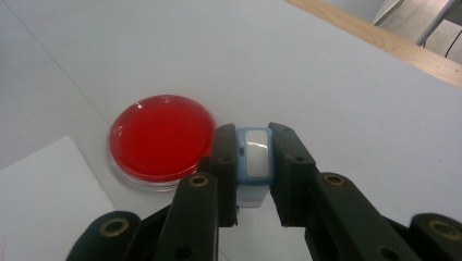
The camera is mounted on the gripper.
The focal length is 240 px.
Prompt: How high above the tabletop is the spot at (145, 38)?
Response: 0 cm

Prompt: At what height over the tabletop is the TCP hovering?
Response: 7 cm

